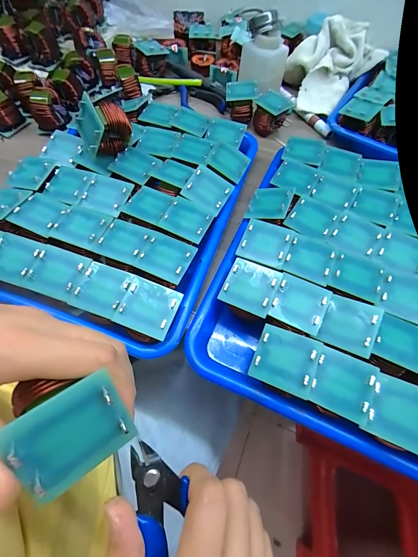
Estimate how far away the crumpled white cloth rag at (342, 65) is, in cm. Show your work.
Endpoints: (369, 24), (297, 97)
Real span ~ 16.8 cm
Span in pixels = sqrt((369 - 297)**2 + (97 - 24)**2) = 103 px
Focal length ~ 260 px
Depth = focal length * real span / span in pixels = 260 * 16.8 / 103 = 42.4 cm
